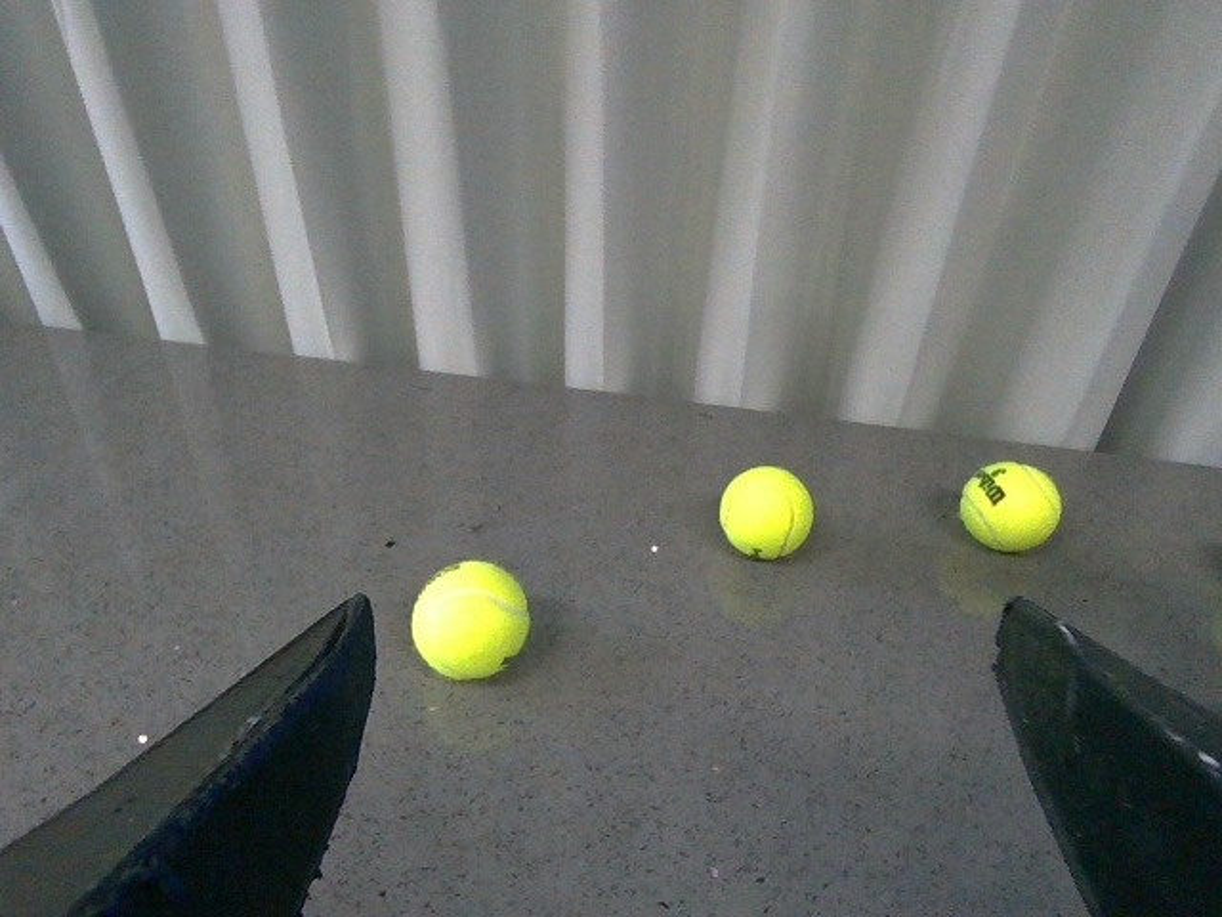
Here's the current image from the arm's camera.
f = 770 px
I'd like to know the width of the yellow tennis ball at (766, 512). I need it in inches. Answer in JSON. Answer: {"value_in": 2.5}
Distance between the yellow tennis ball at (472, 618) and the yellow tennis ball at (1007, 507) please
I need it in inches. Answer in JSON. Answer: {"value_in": 15.4}
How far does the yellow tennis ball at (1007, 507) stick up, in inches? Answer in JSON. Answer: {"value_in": 2.3}
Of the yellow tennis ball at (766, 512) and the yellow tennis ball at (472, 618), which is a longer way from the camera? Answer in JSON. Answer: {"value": "yellow tennis ball at (766, 512)"}
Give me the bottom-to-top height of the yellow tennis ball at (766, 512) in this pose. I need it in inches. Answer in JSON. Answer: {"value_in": 2.4}
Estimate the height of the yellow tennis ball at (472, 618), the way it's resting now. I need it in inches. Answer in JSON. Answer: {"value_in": 2.3}
